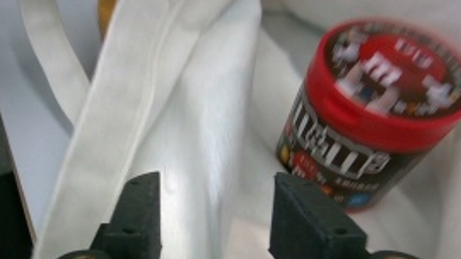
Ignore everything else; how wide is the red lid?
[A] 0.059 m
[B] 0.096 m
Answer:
A
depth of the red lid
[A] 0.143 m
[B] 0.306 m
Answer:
A
